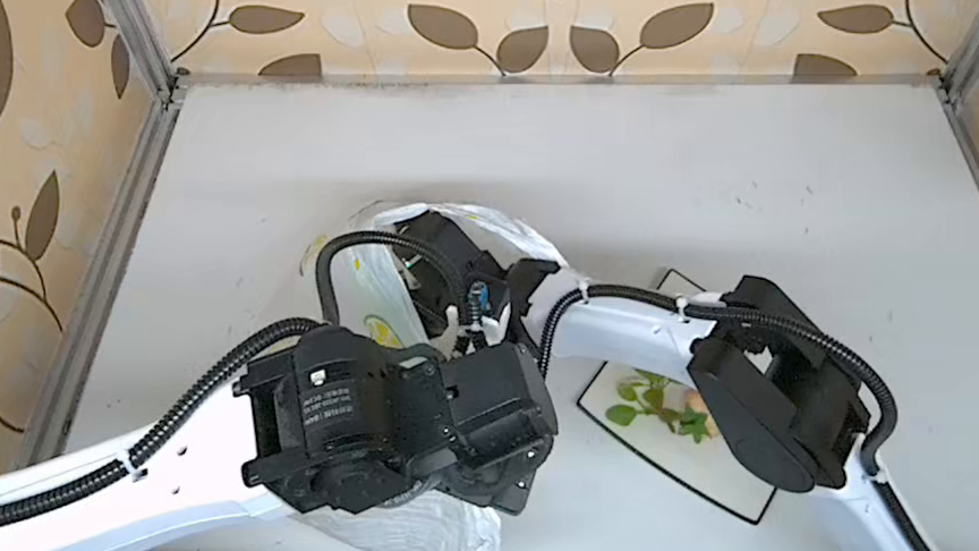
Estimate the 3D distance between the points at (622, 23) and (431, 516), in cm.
73.2
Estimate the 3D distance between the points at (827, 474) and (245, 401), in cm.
38.7
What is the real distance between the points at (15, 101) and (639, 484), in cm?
78.8
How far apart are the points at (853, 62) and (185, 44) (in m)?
1.00
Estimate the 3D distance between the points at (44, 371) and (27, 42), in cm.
38.6
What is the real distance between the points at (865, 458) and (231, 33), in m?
0.98
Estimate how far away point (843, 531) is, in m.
0.61
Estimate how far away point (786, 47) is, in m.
1.22
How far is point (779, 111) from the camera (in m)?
1.20
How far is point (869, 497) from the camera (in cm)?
59.4
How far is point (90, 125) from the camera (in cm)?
107.9
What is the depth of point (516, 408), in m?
0.46
